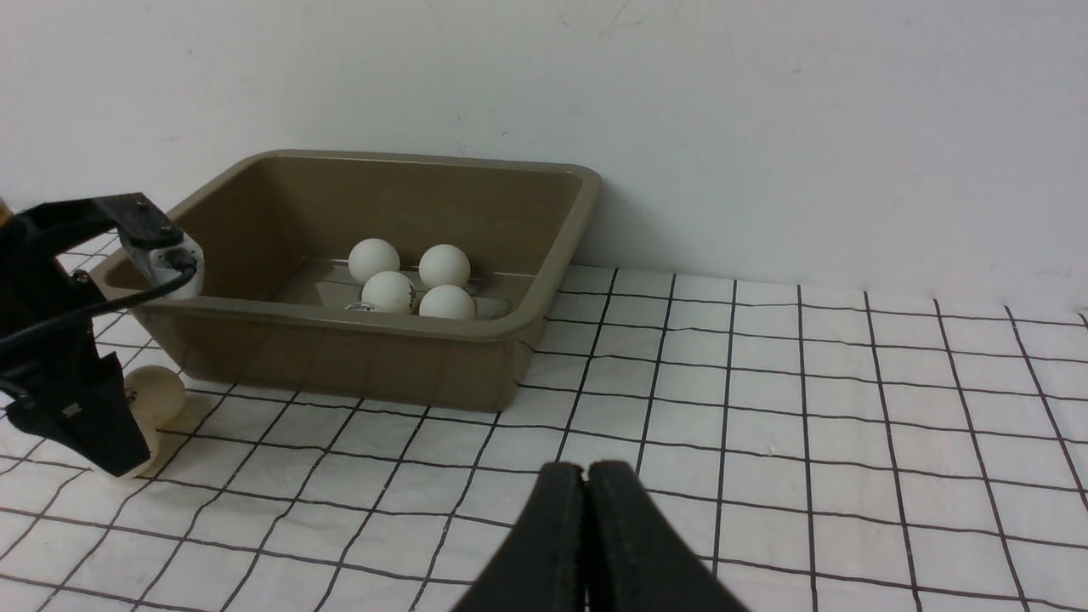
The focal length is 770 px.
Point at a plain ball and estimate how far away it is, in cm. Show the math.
Position in the image: (371, 257)
Edges: (349, 268), (395, 249)
Size in pixels = sqrt((395 - 349)^2 + (268 - 249)^2) = 50 px
Physical size: about 3.9 cm
Distance from the camera = focal length * physical size / size in pixels = 770 * 3.9 / 50 = 60.1 cm
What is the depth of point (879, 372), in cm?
51.8
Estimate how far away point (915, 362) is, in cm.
52.4
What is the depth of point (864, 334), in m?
0.553
